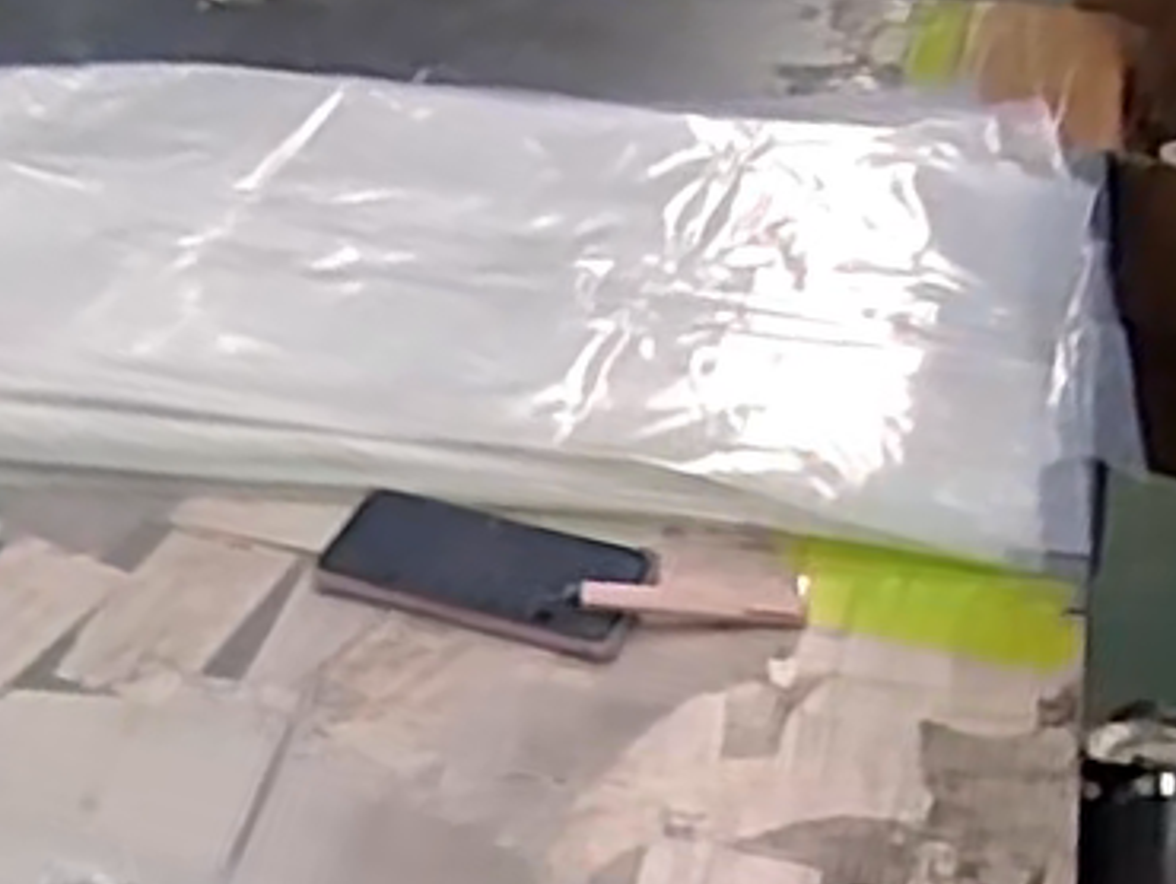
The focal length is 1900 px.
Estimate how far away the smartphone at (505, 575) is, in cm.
98.6
